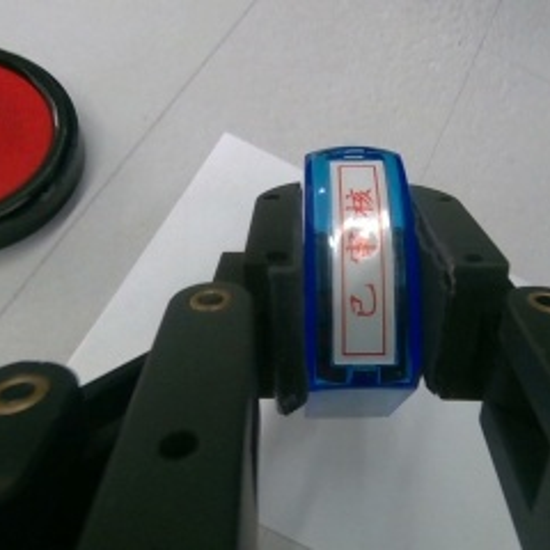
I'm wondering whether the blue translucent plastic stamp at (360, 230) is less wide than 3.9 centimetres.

yes

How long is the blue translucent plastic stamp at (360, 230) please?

~5.2 centimetres

